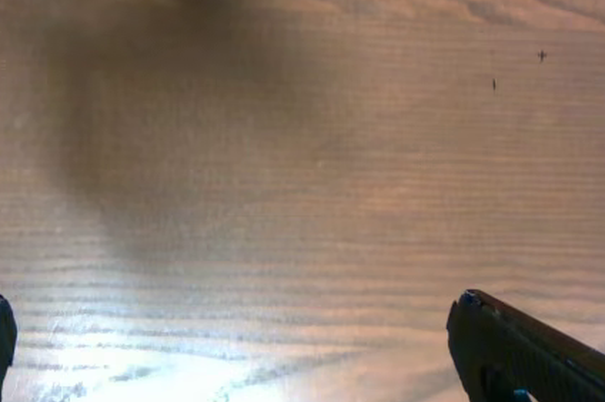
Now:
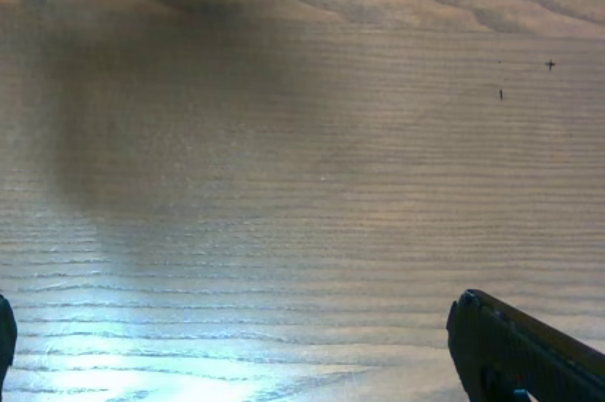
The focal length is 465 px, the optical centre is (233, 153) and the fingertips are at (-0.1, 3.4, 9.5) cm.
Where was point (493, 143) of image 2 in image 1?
[486, 131]
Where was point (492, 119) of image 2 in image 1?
[486, 107]
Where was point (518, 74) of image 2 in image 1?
[511, 65]
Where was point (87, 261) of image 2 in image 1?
[92, 243]
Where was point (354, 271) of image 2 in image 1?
[351, 254]
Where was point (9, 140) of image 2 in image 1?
[17, 126]
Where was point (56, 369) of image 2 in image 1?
[61, 347]
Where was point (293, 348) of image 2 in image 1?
[291, 328]
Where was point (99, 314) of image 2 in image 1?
[103, 293]
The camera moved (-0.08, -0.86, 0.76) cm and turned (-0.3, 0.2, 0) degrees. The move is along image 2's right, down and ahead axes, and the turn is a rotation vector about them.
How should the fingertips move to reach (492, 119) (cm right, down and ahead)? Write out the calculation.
Match in image 1: (486, 107)
Lens distortion: small
With the camera's turn undone = (486, 107) rotated by (0.3, -0.2, 0) degrees = (484, 105)
Shift in y = 105 − 119 = -14 px
Pixels from centre = 105 − 153 = -48 px
Depth = (focal length × move down − pixels from centre × move ahead) ÷ shift = (465 × (-0.86) − (-48) × 0.76) ÷ (-14) = (-399.9 − (-36.48)) ÷ (-14) = -363.42 ÷ (-14) = 26.0 cm
Right of the camera ≈ 14.6 cm
Down from the camera ≈ -2.0 cm
From the fingertips = (right, down, depth) − fingertips = (14.6, -2.0, 26.0) − (-0.1, 3.4, 9.5) = (14.7, -5.4, 16.5) cm
Between the fingers? no
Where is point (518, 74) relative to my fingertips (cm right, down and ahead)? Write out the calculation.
Match in image 1: (511, 65)
Lens distortion: small, but the parallax is too slight for a reliable depth
Estimated depth ≈ 26.2 cm
Right of the camera ≈ 16.2 cm
Down from the camera ≈ -4.5 cm
From the fingertips = (right, down, depth) − fingertips = (16.2, -4.5, 26.2) − (-0.1, 3.4, 9.5) = (16.3, -7.9, 16.7) cm
Between the fingers? no
